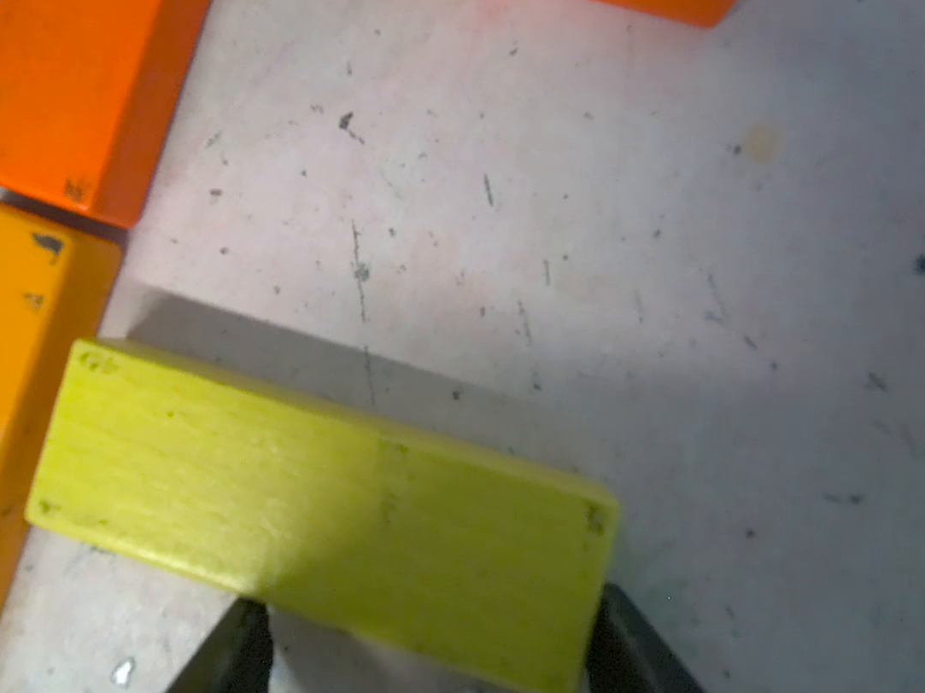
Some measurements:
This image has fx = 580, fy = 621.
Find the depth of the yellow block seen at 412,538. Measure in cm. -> 8.3 centimetres
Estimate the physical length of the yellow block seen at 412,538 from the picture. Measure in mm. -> 84 millimetres
